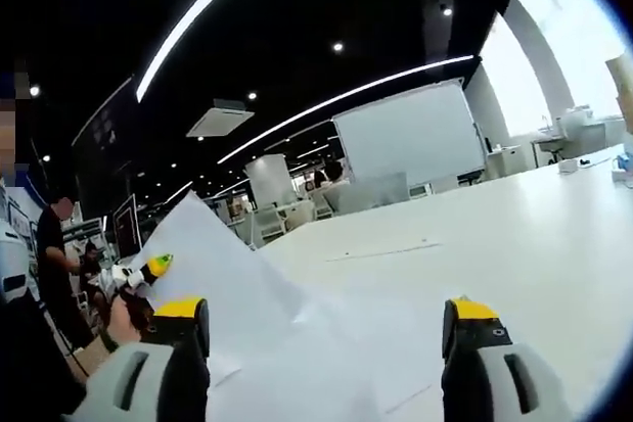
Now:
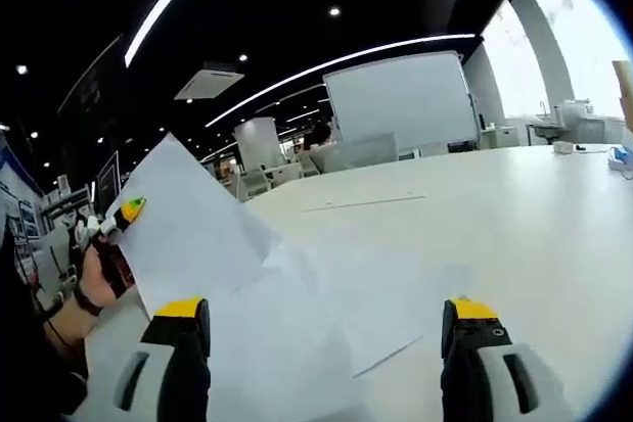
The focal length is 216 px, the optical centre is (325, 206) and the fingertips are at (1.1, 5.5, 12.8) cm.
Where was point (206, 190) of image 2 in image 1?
[229, 247]
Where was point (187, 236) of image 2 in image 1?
[218, 294]
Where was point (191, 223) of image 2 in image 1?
[221, 282]
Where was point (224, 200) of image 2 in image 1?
[248, 257]
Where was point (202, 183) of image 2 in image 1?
[226, 240]
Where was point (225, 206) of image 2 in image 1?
[250, 263]
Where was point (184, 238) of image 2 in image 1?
[215, 295]
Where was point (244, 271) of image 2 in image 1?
[274, 329]
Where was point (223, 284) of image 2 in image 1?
[254, 341]
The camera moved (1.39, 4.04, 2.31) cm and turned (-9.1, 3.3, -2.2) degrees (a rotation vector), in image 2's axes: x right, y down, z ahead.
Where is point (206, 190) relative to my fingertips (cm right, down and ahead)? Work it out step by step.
In image 1: (229, 247)
Lens distortion: too large to triangulate
Depth ≈ 28.1 cm
Right of the camera ≈ -17.6 cm
Down from the camera ≈ -2.3 cm
Offset = (right, down, depth) - fingertips = (-17.6, -2.3, 28.1) - (1.1, 5.5, 12.8) = (-18.7, -7.8, 15.3) cm
Between the fingers? no
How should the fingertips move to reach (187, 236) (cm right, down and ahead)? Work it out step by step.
In image 1: (218, 294)
Lens distortion: too large to triangulate
Depth ≈ 25.2 cm
Right of the camera ≈ -19.1 cm
Down from the camera ≈ 4.2 cm
Offset = (right, down, depth) - fingertips = (-19.1, 4.2, 25.2) - (1.1, 5.5, 12.8) = (-20.2, -1.3, 12.4) cm
Between the fingers? no
